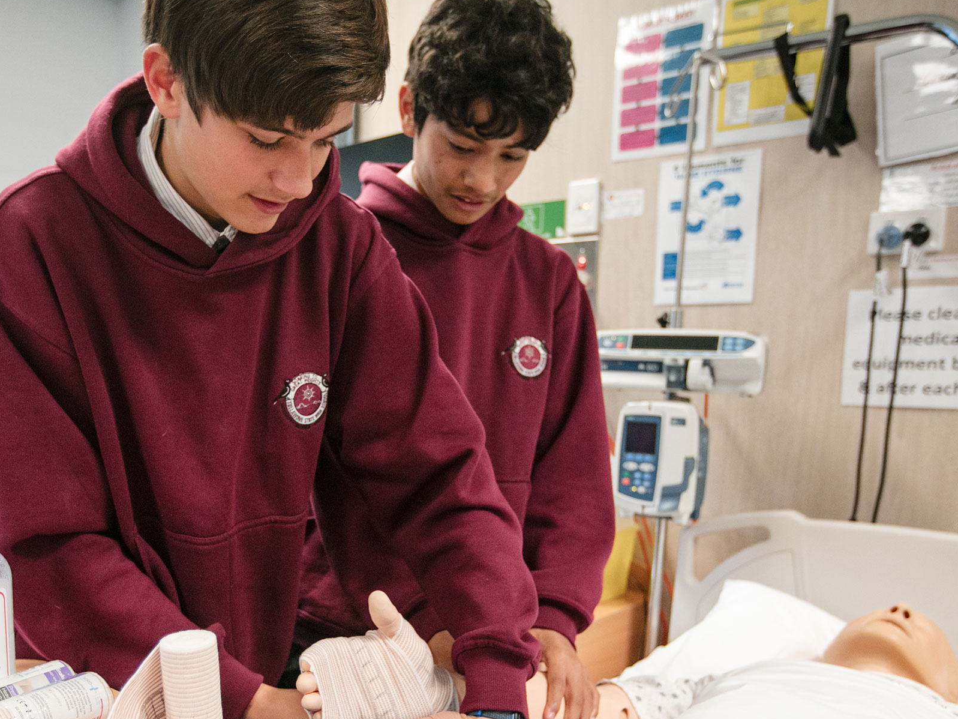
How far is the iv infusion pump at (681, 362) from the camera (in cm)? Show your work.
Edges: (600, 357), (765, 364)
Real size ~ 37.0 cm
Size in pixels = sqrt((765 - 600)**2 + (364 - 357)**2) = 165 px
Focal length ~ 840 px
Depth = focal length * real size / size in pixels = 840 * 37.0 / 165 = 188.4 cm
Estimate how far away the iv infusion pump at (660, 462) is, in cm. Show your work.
Edges: (660, 401), (660, 517)
Real size ~ 26.5 cm
Size in pixels = 517 - 401 = 116 px
Depth = focal length * real size / size in pixels = 840 * 26.5 / 116 = 191.9 cm
